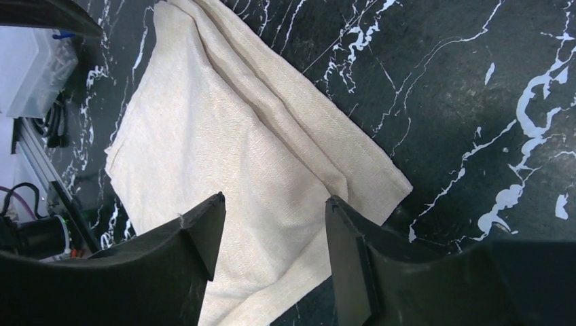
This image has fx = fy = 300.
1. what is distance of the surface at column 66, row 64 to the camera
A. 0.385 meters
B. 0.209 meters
A.
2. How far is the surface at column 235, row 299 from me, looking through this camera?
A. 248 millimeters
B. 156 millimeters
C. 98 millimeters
A.
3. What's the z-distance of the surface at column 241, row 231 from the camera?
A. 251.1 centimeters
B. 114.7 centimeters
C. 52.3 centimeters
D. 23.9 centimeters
D.
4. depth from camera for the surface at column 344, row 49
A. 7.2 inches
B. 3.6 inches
A.
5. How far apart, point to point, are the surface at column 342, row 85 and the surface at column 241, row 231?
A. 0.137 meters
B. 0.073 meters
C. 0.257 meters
A.
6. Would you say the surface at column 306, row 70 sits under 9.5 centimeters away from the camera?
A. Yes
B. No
B.
